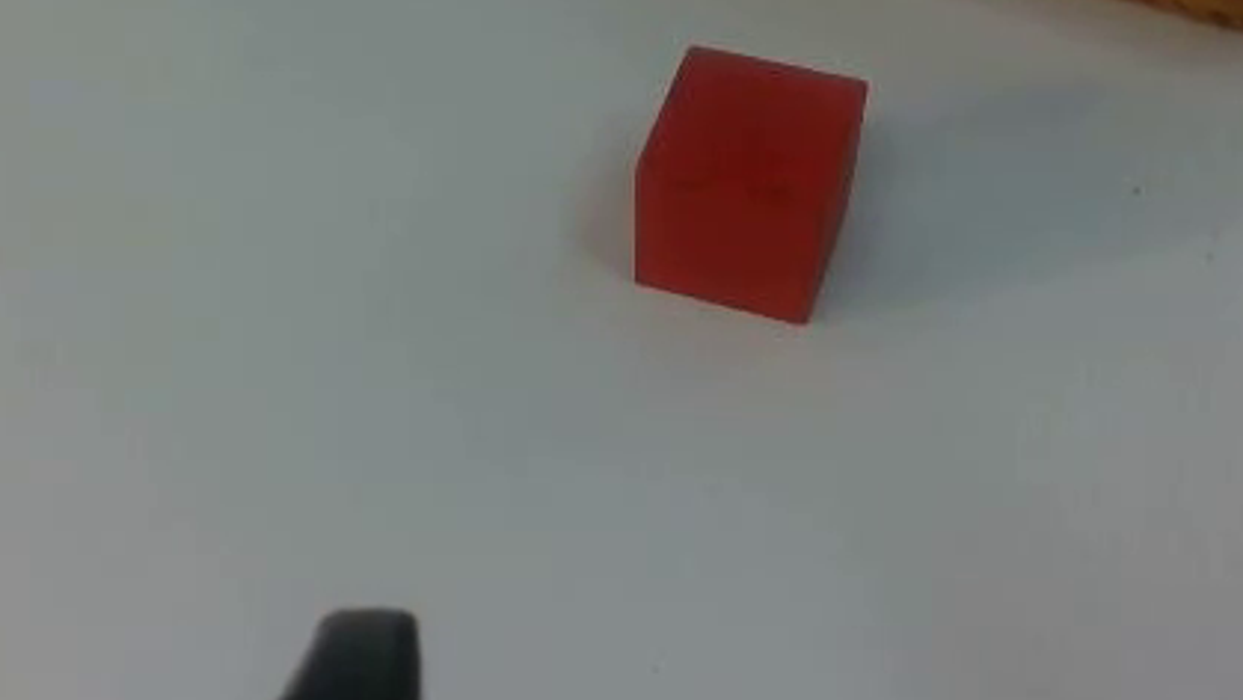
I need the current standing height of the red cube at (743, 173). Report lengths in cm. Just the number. 5.1
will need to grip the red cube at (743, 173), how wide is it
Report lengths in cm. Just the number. 5.4
